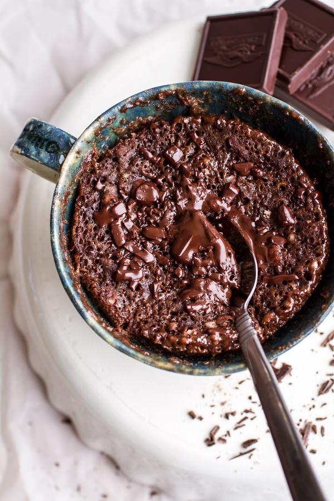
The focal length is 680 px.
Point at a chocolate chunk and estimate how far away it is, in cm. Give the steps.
Pixel: (242, 49)
Opposite edges: (195, 69), (284, 28)
Apparent size = sqrt((284 - 195)**2 + (69 - 28)**2) = 98 px
Real size ~ 3.9 cm
Distance = focal length * real size / apparent size = 680 * 3.9 / 98 = 27.1 cm
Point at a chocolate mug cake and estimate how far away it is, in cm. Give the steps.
Pixel: (191, 235)
Opposite edges: (73, 240), (325, 224)
Apparent size = sqrt((325 - 73)**2 + (240 - 224)**2) = 253 px
Real size ~ 8.3 cm
Distance = focal length * real size / apparent size = 680 * 8.3 / 253 = 22.3 cm
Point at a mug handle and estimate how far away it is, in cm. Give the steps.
Pixel: (42, 148)
Opposite edges: (21, 132), (62, 163)
Apparent size = sqrt((62 - 21)**2 + (163 - 132)**2) = 51 px
Real size ~ 1.6 cm
Distance = focal length * real size / apparent size = 680 * 1.6 / 51 = 21.3 cm
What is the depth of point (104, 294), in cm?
22.1
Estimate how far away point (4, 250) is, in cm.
31.4
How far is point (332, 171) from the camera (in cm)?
22.1
